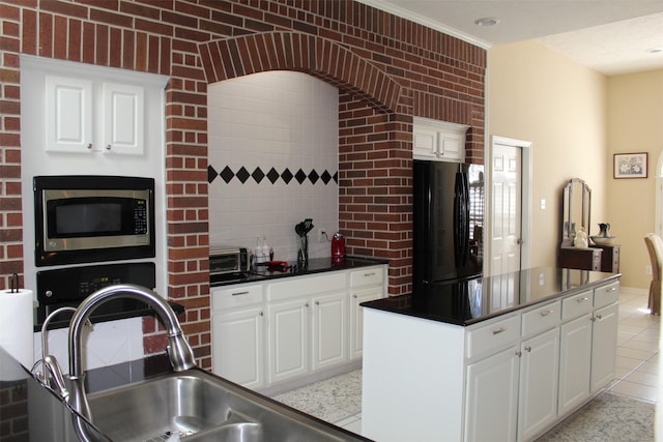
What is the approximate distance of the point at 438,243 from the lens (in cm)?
464

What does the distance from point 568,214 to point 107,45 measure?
6.31 m

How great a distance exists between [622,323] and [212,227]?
15.8ft

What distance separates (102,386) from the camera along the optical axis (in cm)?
151

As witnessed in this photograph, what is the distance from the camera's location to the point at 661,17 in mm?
5582

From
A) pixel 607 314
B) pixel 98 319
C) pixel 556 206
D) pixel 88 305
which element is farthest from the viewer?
pixel 556 206

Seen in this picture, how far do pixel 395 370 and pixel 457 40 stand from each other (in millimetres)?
3536

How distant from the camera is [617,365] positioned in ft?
15.1

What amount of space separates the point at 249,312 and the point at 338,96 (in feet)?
7.38

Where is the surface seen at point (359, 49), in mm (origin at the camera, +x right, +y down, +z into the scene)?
(220, -1327, 4207)

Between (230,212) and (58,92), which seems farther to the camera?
(230,212)

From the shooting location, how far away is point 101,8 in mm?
2787

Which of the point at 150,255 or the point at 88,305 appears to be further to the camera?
the point at 150,255

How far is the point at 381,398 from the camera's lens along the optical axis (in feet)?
8.84

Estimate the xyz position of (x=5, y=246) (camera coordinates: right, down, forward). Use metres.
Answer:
(-1.52, 0.12, 2.54)

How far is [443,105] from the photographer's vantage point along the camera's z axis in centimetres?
496

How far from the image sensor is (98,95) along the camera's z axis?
2879 millimetres

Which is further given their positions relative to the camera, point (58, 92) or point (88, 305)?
point (58, 92)

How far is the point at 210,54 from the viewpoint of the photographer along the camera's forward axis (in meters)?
3.25

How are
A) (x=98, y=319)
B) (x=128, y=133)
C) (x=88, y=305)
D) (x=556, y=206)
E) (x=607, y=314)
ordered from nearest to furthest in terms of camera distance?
(x=88, y=305)
(x=98, y=319)
(x=128, y=133)
(x=607, y=314)
(x=556, y=206)

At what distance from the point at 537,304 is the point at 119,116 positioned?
2447 mm

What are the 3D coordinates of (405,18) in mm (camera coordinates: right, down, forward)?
(613, -1682, 4516)

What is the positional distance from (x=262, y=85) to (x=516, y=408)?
291cm
